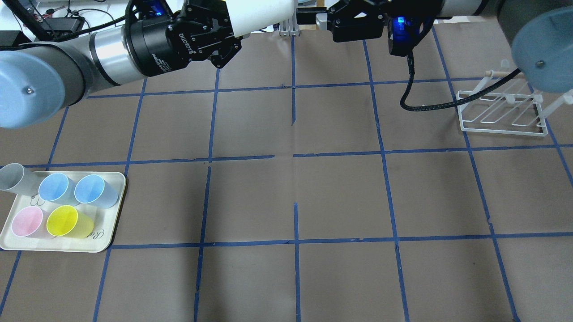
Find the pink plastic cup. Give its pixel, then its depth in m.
(28, 221), 0.800 m
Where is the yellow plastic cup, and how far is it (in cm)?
(64, 221), 80.7 cm
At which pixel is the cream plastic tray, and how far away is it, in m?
(69, 212), 0.795 m
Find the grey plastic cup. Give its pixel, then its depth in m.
(14, 178), 0.841 m
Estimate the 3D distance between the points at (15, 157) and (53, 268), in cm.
38.4
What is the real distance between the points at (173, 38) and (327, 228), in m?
0.56
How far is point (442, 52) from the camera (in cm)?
100.0
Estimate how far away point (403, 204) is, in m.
0.81
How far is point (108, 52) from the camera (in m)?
0.41
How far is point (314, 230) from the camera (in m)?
0.80
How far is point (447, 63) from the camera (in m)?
0.99
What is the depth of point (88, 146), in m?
0.94
